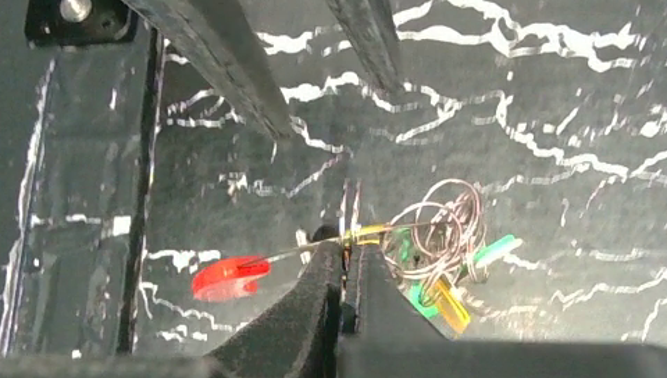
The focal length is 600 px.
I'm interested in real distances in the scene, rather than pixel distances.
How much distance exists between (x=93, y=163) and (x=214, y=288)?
10.8 centimetres

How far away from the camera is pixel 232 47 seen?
0.445ft

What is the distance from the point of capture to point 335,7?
124 mm

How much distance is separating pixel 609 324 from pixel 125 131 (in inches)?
11.48

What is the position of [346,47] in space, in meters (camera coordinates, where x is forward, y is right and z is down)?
(0.358, 0.009, -0.084)

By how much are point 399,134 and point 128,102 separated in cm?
16.6

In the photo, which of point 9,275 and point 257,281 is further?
point 9,275

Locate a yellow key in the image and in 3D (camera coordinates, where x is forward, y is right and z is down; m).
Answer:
[446,305], at (0.311, 0.059, 0.060)

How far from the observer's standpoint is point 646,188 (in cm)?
30.9

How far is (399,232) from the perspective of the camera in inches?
12.78

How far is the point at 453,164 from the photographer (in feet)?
1.081

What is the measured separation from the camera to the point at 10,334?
1.132 ft

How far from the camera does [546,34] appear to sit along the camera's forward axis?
340 millimetres

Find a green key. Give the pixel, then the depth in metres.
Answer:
(492, 250), 0.314 metres

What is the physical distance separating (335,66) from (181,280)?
150 mm

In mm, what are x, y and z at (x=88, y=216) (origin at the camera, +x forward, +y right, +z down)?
(358, -140, 16)

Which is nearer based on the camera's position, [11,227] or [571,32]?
[571,32]

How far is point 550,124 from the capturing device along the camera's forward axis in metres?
0.326

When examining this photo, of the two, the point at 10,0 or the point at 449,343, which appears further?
the point at 10,0
